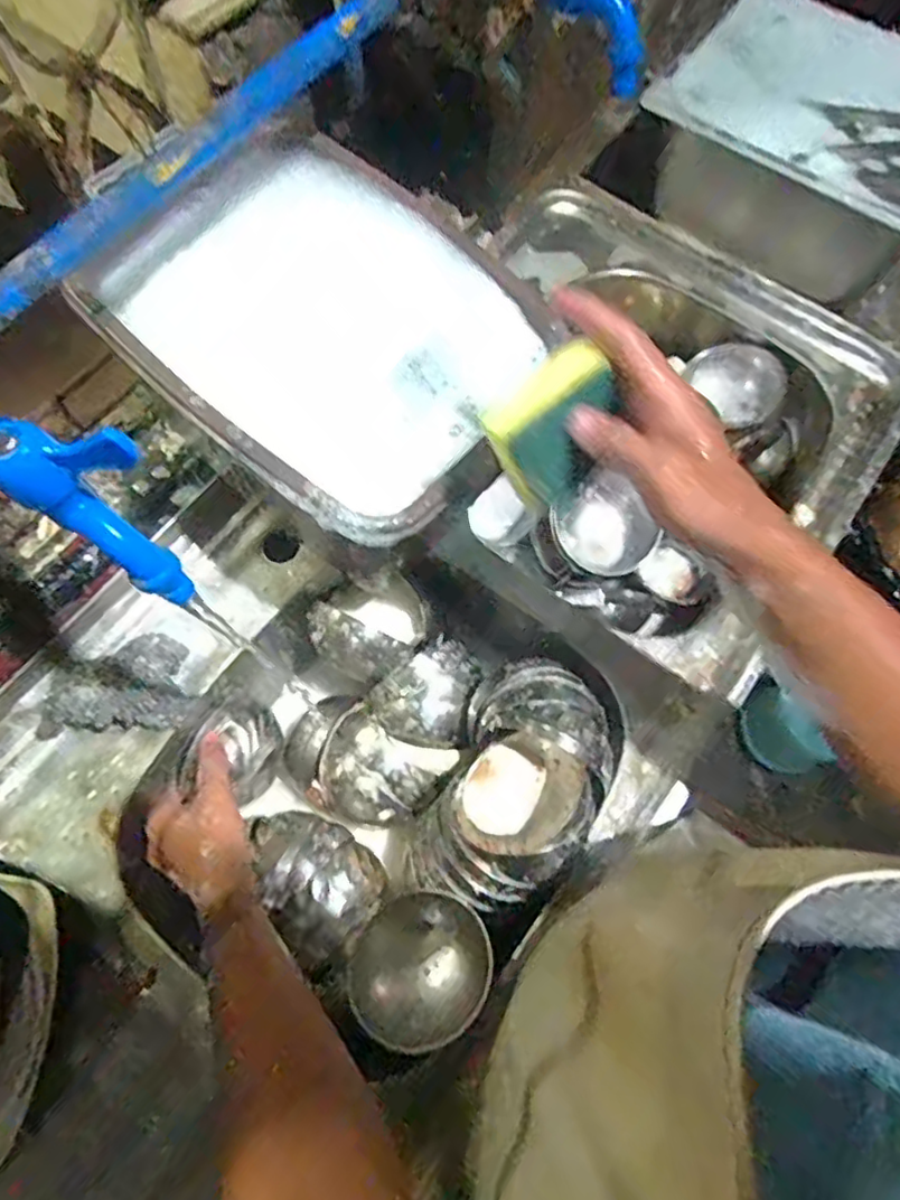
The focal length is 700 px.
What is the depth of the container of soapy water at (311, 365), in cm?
51.7
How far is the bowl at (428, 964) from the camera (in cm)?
53.8
